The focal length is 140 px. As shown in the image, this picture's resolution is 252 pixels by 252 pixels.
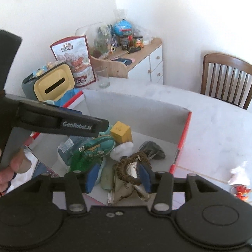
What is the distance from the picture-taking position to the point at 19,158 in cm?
12.4

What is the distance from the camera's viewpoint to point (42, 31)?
1.641 ft

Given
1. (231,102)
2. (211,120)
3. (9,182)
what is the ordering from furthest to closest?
(231,102), (211,120), (9,182)

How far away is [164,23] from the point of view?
840mm

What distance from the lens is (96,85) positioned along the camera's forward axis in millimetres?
601

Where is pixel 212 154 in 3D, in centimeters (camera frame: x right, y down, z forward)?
(20.8, 6.5, 29.7)

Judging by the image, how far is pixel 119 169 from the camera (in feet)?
0.82

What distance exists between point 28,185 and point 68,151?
0.773ft

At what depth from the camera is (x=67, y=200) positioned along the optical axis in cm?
5.8

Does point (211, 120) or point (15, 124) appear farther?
point (211, 120)

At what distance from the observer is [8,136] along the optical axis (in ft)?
0.31

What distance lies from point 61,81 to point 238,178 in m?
0.63

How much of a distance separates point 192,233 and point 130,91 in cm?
51.7

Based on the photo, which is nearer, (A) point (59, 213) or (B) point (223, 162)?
(A) point (59, 213)

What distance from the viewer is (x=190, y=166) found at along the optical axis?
28.7 centimetres

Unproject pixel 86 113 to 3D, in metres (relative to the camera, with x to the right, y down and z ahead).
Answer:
(-0.114, -0.035, 0.404)

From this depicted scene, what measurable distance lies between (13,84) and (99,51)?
0.48 m

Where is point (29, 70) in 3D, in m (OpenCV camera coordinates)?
(-0.443, -0.266, 0.525)

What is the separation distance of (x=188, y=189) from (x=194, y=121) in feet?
1.14

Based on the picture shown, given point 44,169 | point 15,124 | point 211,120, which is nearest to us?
point 15,124

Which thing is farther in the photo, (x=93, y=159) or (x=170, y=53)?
(x=170, y=53)

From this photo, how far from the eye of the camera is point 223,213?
0.04 meters
